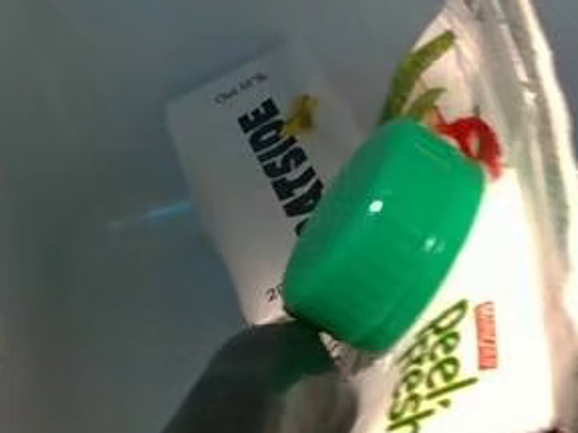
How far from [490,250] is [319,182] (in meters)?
0.10

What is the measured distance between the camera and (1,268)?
0.20 m

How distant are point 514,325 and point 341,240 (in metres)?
0.02

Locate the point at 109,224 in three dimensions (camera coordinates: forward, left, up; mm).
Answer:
(241, 50, -2)

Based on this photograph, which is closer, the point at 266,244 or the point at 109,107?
the point at 266,244

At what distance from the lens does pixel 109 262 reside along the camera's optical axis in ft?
0.78

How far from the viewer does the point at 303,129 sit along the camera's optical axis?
0.709 feet

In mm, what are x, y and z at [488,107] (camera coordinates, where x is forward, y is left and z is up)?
(113, -28, 16)

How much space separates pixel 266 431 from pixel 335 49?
0.18m

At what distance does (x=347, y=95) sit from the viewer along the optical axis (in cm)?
24.4

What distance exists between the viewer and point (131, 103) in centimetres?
23.6

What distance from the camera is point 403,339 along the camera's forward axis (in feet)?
0.33

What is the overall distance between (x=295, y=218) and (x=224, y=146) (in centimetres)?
4.0

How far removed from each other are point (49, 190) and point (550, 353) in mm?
176

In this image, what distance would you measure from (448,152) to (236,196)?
10.5 cm

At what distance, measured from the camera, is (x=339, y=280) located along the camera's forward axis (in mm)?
102

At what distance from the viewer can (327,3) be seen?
0.23m

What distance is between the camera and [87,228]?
0.24m

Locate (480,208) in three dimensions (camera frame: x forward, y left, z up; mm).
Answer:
(105, -25, 1)
